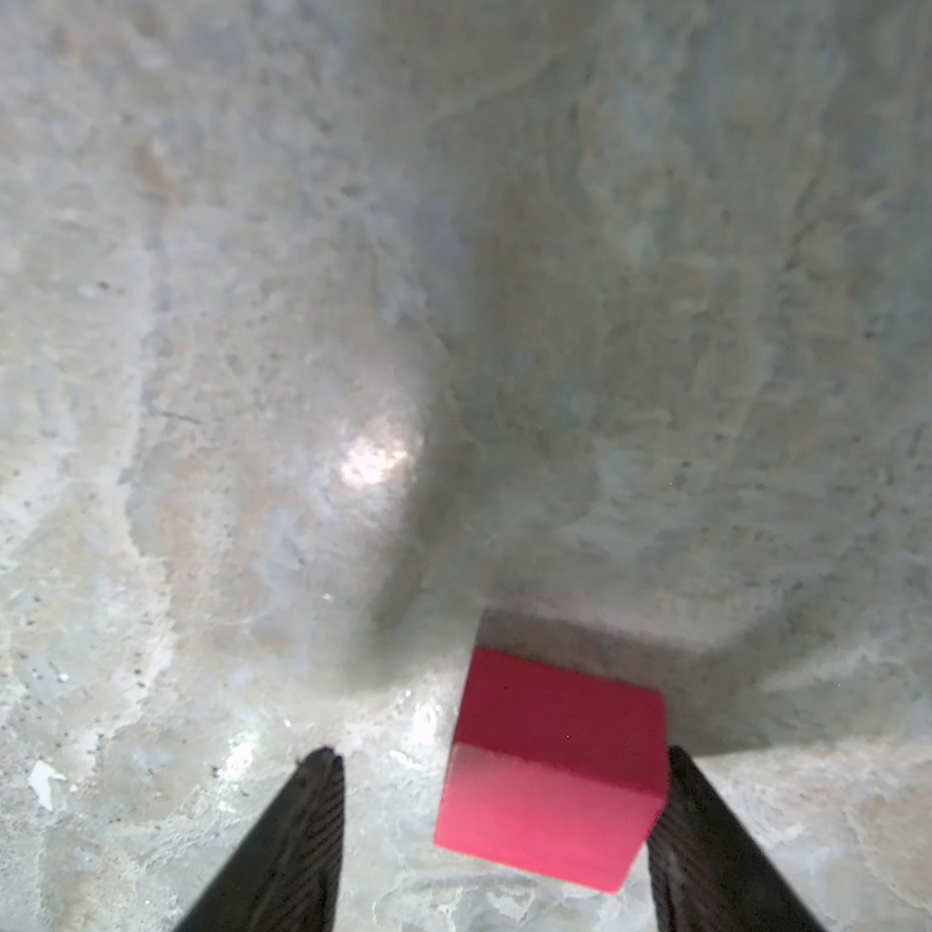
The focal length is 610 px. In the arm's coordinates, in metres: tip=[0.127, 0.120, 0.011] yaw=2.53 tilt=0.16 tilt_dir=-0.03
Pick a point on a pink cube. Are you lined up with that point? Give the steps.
Pink cube: pixel (549, 779)
Going straight down, the gripper lands at: (496, 777)
Gap right in the picture: about 0.008 m
Gap up in the picture: about 0.009 m
Picture right, in the arm's axes = (cos(yaw), sin(yaw)) = (cos(2.53), sin(2.53)) = (-0.819, 0.574)
Picture up, in the arm's axes = (-sin(yaw), cos(yaw)) = (-0.574, -0.819)
Move = gap right * picture right + gap up * picture up = 0.008 * (-0.819, 0.574) + 0.009 * (-0.574, -0.819) = (-0.012, -0.003) m
Goal = tip + move = (0.127, 0.120) + (-0.012, -0.003) = (0.115, 0.117) m
Distance to move = sqrt((-0.012)^2 + (-0.003)^2) = 0.012 m
Lined up (within 0.02 m)? 0.012 < 0.02, so yes
